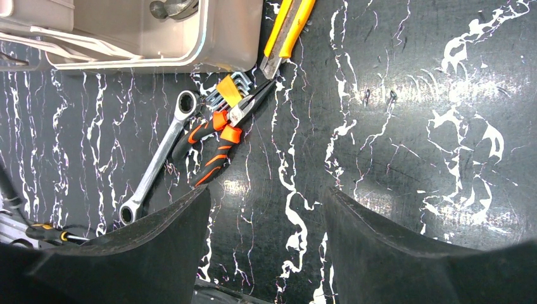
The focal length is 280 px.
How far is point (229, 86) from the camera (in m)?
0.309
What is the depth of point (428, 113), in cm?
22.9
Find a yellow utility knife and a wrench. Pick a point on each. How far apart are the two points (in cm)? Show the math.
Yellow utility knife: at (271, 63), depth ~ 27.9 cm
Wrench: at (187, 106), depth ~ 35.0 cm
Difference across the image ~ 11.1 cm
Depth difference = 35.0 - 27.9 = 7.1 cm
Distance = sqrt(difference across the image**2 + depth difference**2) = sqrt(11.1**2 + 7.1**2) = 13.2 cm
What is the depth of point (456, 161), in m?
0.222
